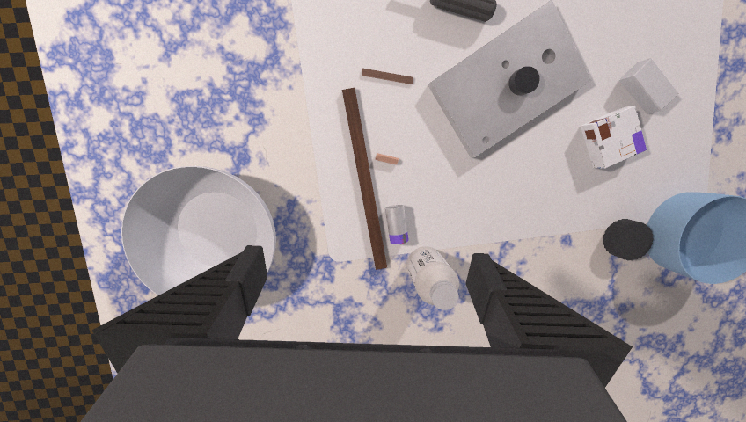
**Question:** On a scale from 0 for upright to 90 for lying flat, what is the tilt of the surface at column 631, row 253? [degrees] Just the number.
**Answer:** 90

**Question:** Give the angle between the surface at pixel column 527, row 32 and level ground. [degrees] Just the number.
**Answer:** 0

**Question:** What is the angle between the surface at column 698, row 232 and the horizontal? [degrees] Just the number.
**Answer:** 0

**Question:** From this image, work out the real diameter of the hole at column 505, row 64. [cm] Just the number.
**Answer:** 1

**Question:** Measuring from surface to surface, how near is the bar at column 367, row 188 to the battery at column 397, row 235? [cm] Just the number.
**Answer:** 1

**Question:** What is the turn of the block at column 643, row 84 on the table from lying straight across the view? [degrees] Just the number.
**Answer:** 43

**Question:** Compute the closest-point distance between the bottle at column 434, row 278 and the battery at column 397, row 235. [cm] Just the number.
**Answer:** 2

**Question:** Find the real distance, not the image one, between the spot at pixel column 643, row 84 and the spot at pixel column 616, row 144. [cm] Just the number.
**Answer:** 8

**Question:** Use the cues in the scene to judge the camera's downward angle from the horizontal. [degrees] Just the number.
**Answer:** 79

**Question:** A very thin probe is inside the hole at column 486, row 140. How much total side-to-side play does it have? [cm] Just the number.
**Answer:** 1

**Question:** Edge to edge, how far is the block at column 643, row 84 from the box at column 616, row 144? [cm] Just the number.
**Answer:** 2

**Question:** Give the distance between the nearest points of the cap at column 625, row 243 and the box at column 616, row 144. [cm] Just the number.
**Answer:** 9

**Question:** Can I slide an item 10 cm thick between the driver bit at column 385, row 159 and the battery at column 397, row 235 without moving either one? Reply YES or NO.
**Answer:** NO

